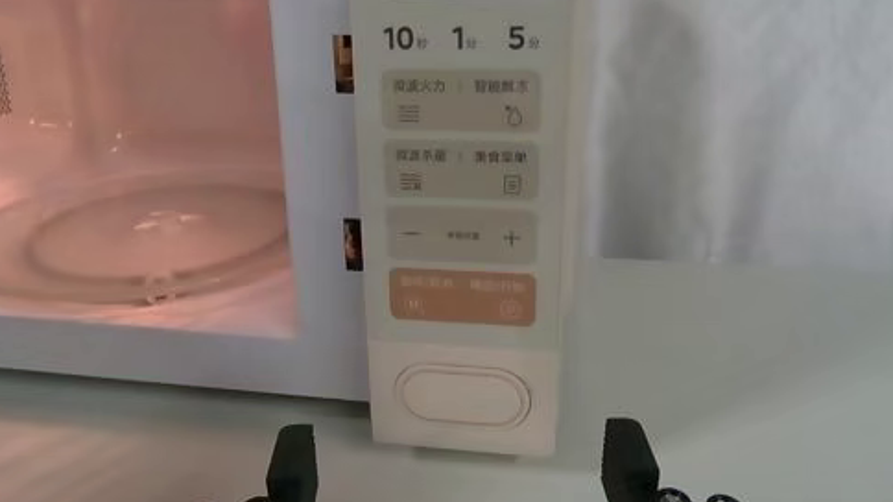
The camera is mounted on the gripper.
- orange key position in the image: (465, 298)
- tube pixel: Not found
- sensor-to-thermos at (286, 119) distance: Not in this picture
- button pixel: (462, 397)
